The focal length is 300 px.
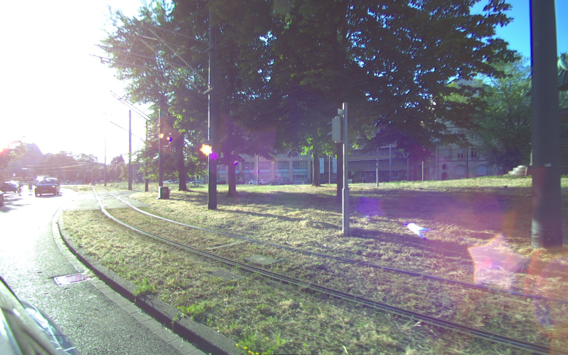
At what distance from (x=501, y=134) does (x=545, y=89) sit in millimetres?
48409

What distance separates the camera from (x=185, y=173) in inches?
1004

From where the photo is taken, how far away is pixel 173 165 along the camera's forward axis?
2421cm

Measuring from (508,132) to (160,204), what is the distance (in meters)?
52.9

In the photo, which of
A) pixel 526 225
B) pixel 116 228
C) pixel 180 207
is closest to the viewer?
pixel 526 225

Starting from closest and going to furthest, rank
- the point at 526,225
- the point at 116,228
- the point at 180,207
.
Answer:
the point at 526,225 < the point at 116,228 < the point at 180,207

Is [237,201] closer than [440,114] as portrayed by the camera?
No

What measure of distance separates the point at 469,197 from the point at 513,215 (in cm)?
491

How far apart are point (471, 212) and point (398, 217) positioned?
2329mm

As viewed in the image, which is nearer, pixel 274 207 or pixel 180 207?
pixel 274 207

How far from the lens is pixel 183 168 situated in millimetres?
26071

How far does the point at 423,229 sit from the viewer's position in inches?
278

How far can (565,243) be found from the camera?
498 centimetres

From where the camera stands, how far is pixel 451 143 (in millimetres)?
10813

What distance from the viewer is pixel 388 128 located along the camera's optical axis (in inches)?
399

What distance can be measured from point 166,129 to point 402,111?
18.3 metres

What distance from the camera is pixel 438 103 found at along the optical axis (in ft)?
30.6

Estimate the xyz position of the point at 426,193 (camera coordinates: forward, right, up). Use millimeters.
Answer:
(15455, 7670, -840)

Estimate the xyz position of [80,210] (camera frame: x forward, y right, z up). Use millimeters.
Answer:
(15576, -10526, -1726)

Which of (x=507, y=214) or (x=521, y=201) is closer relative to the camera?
(x=507, y=214)

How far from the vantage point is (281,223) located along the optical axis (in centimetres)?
894

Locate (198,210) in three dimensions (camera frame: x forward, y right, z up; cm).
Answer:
(1327, -367, -148)

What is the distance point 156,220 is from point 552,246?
11387mm
